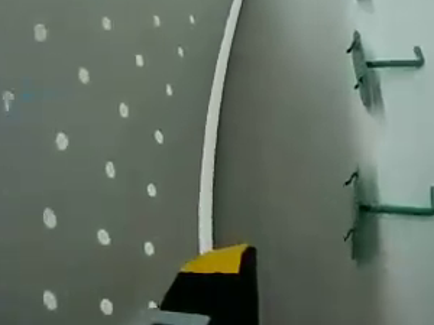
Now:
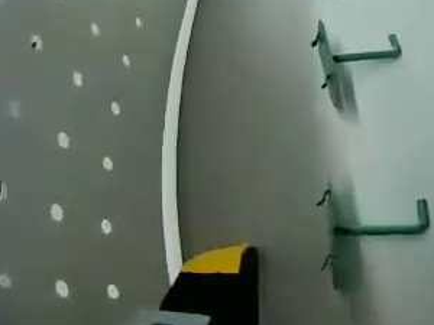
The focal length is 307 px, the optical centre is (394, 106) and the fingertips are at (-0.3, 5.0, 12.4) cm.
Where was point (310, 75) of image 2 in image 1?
[343, 79]
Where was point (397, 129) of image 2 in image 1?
[417, 127]
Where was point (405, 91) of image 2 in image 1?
[427, 96]
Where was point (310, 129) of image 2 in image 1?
[341, 124]
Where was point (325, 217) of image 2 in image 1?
[350, 195]
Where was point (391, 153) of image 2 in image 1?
[411, 147]
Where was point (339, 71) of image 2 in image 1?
[369, 75]
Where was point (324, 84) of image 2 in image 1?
[356, 85]
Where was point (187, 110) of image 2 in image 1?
[225, 118]
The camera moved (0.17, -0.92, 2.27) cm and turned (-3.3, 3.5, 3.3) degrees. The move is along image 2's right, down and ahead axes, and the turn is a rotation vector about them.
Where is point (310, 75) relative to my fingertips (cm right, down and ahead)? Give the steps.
Match in image 1: (343, 79)
Lens distortion: too large to triangulate
Estimated depth ≈ 15.6 cm
Right of the camera = (x - centre x) · depth / focal length = (310 - 394) · 15.6 / 307 = -4.3 cm
Down from the camera = (y - centre y) · depth / focal length = (75 - 106) · 15.6 / 307 = -1.6 cm
From the fingertips = (right, down, depth) - fingertips = (-4.3, -1.6, 15.6) - (-0.3, 5.0, 12.4) = (-4.0, -6.6, 3.2) cm
Would closing now pinch that exact spot? no
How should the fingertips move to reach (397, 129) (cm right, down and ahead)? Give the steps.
Match in image 1: (417, 127)
Lens distortion: small
Corrected for the turn = (417, 127) rotated by (3.3, -3.5, -3.3) degrees = (399, 108)
Shift in y = 108 - 129 = -21 px
Pixels from centre = 108 - 106 = 2 px
Depth = (focal length · move down - pixels from centre · move ahead) / shift = (307 · (-0.92) - 2 · 2.27) / (-21) = (-282.44 - 4.54) / (-21) = -286.98 / (-21) = 13.7 cm
Right of the camera = (x - centre x) · depth / focal length = (397 - 394) · 13.7 / 307 = 0.1 cm
Down from the camera = (y - centre y) · depth / focal length = (129 - 106) · 13.7 / 307 = 1.0 cm
From the fingertips = (right, down, depth) - fingertips = (0.1, 1.0, 13.7) - (-0.3, 5.0, 12.4) = (0.4, -4.0, 1.3) cm
Would closing now pinch that exact spot? no
